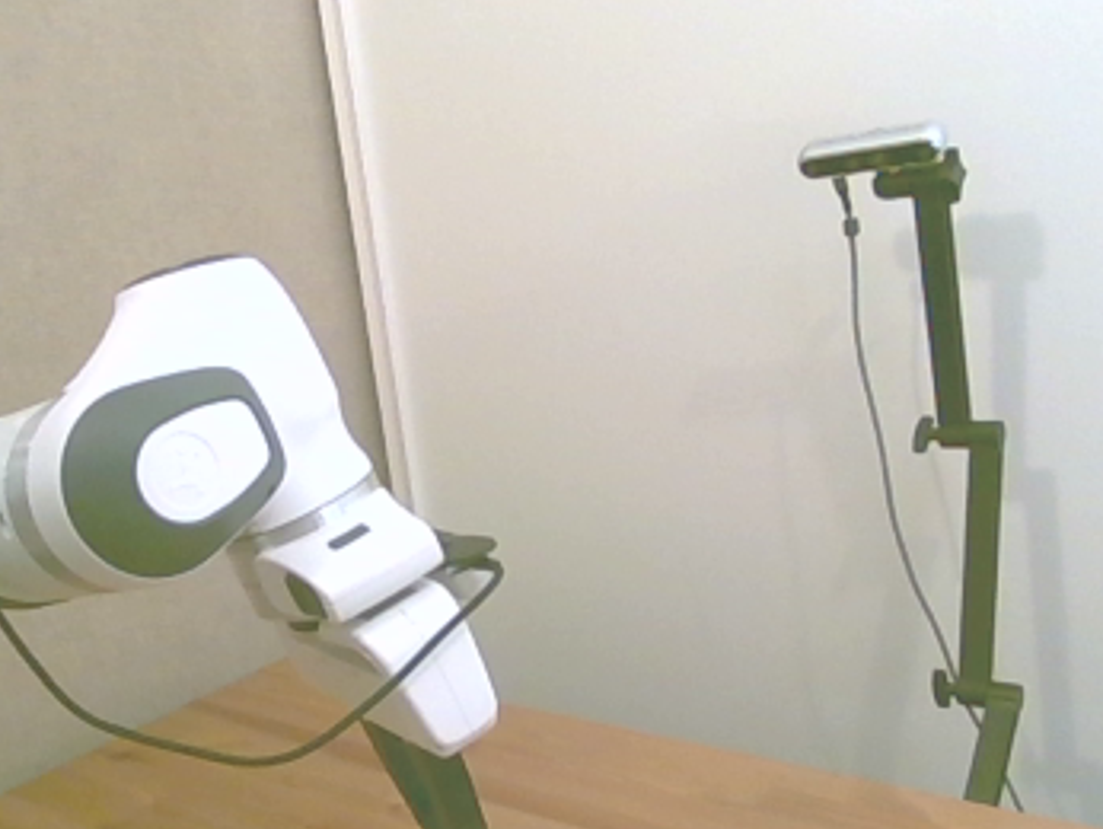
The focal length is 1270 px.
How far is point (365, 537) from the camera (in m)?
0.61
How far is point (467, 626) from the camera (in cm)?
59.7
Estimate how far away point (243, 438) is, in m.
0.57
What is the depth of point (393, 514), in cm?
62.1
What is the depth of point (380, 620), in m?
0.59
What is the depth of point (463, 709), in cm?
59.5
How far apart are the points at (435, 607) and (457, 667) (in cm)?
3.0
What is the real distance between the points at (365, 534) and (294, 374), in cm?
8.4
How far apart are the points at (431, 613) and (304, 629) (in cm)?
9.1
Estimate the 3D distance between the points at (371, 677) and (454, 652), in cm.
6.4
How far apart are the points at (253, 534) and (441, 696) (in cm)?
12.6
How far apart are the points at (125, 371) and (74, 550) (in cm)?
8.2
